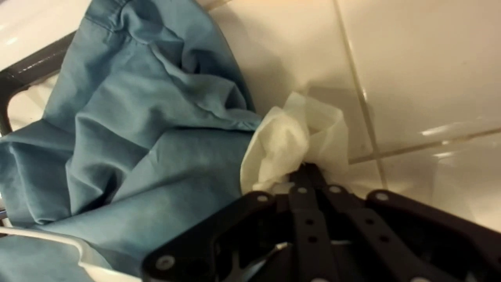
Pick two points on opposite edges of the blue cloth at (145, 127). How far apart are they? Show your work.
Actual span ≈ 14.4 cm
Edge pixels: (73, 236), (215, 24)
Span in pixels = √((215 - 73)² + (236 - 24)²) = 255 px
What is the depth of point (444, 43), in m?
0.139
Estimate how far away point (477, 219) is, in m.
0.148
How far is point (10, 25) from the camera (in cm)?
24.0
